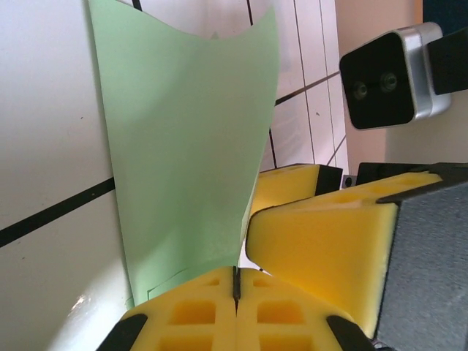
I can touch the green paper at (189, 99) with my fingertips by moving 2.2 cm left, 4.5 cm up and 6.7 cm forward.
